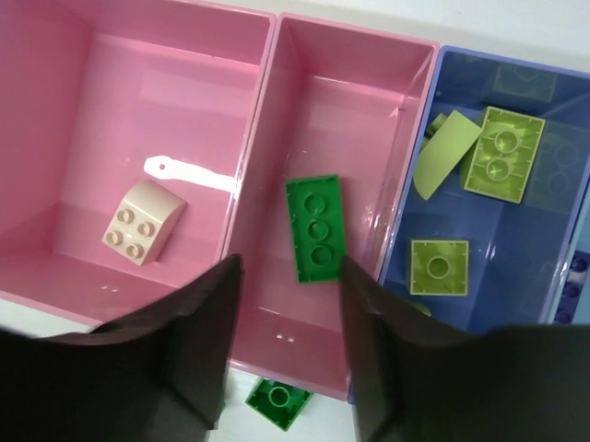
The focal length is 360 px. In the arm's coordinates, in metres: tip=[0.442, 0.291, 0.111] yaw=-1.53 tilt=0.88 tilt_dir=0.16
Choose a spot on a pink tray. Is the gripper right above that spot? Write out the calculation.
Pink tray: pixel (345, 87)
Going straight down, the gripper lands at: (308, 252)
Error right in the image ≈ 0.020 m
Error up in the image ≈ 0.102 m
Image right, in the arm's axes = (cos(yaw), sin(yaw)) = (cos(-1.53), sin(-1.53)) = (0.041, -0.999)
Image up, in the arm's axes = (-sin(yaw), cos(yaw)) = (0.999, 0.041)
Move = error right × image right + error up × image up = 0.020 × (0.041, -0.999) + 0.102 × (0.999, 0.041) = (0.103, -0.016) m
Goal = tip + move = (0.442, 0.291) + (0.103, -0.016) = (0.545, 0.275) m
Distance to move = √(0.103² + (-0.016)²) = 0.104 m
Lined up (within 0.02 m)? 0.104 ≥ 0.02, so no
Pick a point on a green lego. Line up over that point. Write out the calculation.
Green lego: pixel (314, 202)
Going straight down, the gripper lands at: (308, 252)
Error right in the image ≈ 0.004 m
Error up in the image ≈ 0.029 m
Image right, in the arm's axes = (cos(yaw), sin(yaw)) = (cos(-1.53), sin(-1.53)) = (0.041, -0.999)
Image up, in the arm's axes = (-sin(yaw), cos(yaw)) = (0.999, 0.041)
Move = error right × image right + error up × image up = 0.004 × (0.041, -0.999) + 0.029 × (0.999, 0.041) = (0.029, -0.003) m
Goal = tip + move = (0.442, 0.291) + (0.029, -0.003) = (0.471, 0.288) m
Distance to move = √(0.029² + (-0.003)²) = 0.029 m
Already lined up (within 0.02 m)? 0.029 ≥ 0.02, so no
